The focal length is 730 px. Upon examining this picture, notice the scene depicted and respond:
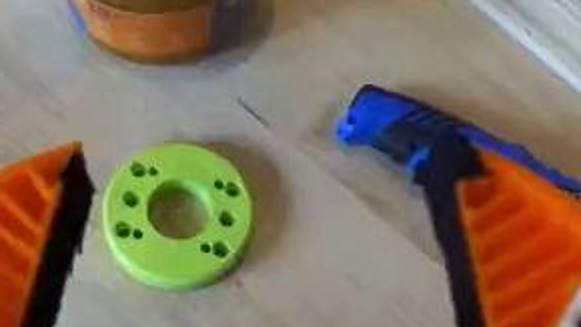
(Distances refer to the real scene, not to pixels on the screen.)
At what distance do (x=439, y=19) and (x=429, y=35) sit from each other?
18mm

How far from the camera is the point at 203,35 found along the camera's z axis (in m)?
0.455

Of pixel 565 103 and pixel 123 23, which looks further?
pixel 565 103

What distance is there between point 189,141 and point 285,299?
118mm

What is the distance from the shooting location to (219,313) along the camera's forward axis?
425mm

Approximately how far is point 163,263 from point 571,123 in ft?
0.994

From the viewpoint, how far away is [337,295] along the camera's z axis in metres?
0.443

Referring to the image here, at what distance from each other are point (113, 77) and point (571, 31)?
0.323 meters

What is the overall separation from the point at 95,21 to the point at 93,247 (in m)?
0.136

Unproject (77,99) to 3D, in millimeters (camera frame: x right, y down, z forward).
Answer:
(-139, -42, 467)

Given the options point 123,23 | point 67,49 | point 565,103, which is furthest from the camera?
point 565,103

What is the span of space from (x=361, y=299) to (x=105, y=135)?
0.189 m

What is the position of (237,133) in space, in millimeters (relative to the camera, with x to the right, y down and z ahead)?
(-35, -20, 477)

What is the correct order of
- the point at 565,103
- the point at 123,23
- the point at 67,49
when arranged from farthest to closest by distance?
1. the point at 565,103
2. the point at 67,49
3. the point at 123,23

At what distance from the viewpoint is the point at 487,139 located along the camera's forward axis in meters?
0.471

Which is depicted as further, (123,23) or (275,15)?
(275,15)

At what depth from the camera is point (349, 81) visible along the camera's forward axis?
51.0 cm

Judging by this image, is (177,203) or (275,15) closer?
(177,203)

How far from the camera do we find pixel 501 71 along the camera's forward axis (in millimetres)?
536

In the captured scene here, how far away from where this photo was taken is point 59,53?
1.573ft

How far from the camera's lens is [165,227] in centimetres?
43.6

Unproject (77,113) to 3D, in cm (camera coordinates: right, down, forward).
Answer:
(-13.7, -3.2, 46.3)

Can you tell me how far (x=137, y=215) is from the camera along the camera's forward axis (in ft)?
1.382
